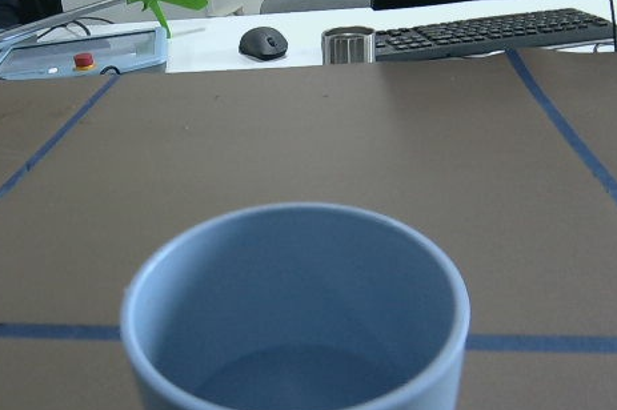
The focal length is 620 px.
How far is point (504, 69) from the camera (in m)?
0.568
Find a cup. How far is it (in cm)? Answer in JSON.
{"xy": [295, 332], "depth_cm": 19.1}
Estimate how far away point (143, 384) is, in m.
0.128
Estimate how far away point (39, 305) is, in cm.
31.8
